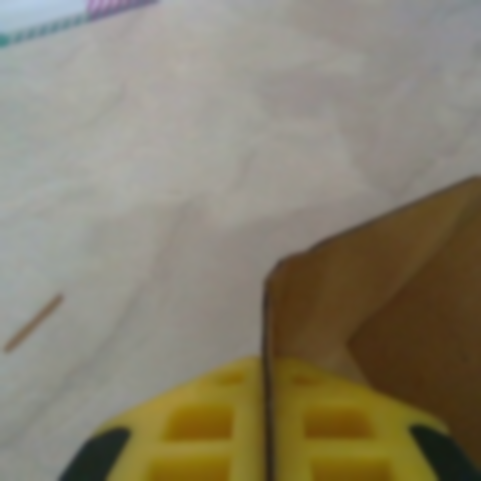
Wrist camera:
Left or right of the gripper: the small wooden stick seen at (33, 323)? left
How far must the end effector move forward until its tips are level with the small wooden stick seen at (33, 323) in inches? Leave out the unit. 4.8
